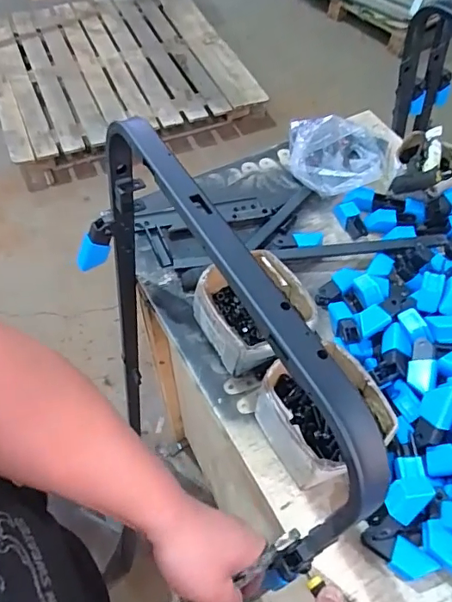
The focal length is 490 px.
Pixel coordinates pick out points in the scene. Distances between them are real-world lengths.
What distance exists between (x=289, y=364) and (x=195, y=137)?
2101 millimetres

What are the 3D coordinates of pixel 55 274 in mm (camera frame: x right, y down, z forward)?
(-633, -98, 1822)

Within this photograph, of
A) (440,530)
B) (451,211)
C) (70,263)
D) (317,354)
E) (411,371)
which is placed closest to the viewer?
(317,354)

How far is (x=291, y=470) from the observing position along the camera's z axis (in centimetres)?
63.8

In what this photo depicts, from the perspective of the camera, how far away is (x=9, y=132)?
2.053m

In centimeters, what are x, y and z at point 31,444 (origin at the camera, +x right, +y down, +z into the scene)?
(-15.0, 11.1, 38.0)

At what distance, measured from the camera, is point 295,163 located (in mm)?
879

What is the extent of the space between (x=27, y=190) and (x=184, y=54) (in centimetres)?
108.9

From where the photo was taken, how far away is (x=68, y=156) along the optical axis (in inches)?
83.82

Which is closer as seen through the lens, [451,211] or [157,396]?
[451,211]

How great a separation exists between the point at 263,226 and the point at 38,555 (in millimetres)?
663

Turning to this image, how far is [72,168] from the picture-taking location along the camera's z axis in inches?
85.04

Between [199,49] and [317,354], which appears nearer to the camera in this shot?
[317,354]

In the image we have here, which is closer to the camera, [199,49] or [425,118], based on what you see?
[425,118]

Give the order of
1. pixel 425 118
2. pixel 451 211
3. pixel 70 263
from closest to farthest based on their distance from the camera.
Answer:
1. pixel 451 211
2. pixel 425 118
3. pixel 70 263

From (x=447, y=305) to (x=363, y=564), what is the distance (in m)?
0.366

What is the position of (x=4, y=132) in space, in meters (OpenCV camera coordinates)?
(-0.935, -0.715, 2.069)

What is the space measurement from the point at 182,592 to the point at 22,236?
171.7 cm

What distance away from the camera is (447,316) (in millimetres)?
701

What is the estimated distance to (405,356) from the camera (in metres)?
0.677

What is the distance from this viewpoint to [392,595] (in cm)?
57.3

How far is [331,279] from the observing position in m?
0.796

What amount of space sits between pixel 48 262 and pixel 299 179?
1.232 metres
